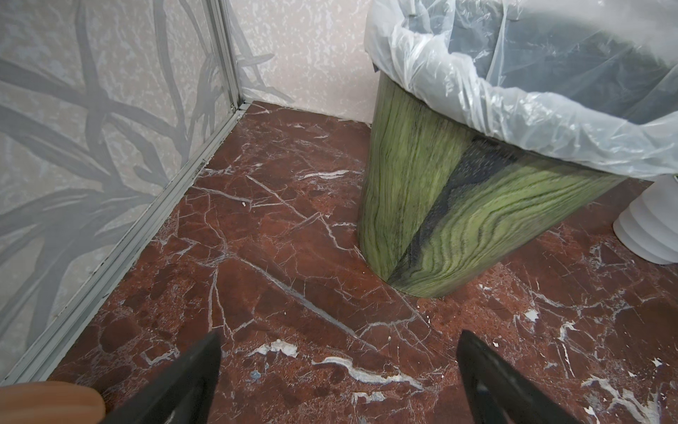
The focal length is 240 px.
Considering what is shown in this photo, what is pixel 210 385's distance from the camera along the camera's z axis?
0.088 meters

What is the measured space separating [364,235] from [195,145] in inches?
16.77

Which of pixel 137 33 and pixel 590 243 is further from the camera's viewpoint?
pixel 590 243

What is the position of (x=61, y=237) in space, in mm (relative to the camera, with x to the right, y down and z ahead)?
(-353, 31, 302)

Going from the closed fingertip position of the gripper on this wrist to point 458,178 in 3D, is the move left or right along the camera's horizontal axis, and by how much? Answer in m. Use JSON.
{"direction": "right", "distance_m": 0.085}

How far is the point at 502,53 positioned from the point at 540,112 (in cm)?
21.6

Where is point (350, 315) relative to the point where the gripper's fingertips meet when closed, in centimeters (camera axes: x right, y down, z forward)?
(1.7, 7.4, 20.9)

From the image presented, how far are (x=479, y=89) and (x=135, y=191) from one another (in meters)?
0.489

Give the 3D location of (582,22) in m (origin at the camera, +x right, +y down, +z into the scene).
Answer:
(0.231, -0.166, 0.224)

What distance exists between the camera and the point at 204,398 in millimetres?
84

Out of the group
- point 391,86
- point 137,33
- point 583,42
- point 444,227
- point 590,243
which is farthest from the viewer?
point 590,243

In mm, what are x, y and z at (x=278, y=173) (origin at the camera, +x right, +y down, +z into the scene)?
(-110, -64, 437)

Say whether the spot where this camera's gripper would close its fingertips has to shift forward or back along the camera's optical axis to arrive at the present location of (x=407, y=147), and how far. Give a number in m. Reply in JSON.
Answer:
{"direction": "forward", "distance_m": 0.089}

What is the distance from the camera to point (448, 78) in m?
0.127

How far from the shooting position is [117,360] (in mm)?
251

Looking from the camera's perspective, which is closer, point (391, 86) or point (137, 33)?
point (391, 86)

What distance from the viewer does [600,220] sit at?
455mm

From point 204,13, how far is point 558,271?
758 mm

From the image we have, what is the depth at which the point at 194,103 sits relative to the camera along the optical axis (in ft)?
1.584

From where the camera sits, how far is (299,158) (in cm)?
46.8

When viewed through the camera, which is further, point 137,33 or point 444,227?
point 137,33

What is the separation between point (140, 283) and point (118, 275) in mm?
37

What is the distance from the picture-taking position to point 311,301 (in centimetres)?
30.8

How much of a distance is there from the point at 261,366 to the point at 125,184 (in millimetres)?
338

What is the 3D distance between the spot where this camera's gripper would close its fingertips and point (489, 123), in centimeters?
12.5

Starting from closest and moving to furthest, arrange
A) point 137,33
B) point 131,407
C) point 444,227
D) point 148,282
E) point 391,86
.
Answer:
1. point 131,407
2. point 391,86
3. point 444,227
4. point 148,282
5. point 137,33

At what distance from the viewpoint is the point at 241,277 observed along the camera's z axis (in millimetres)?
317
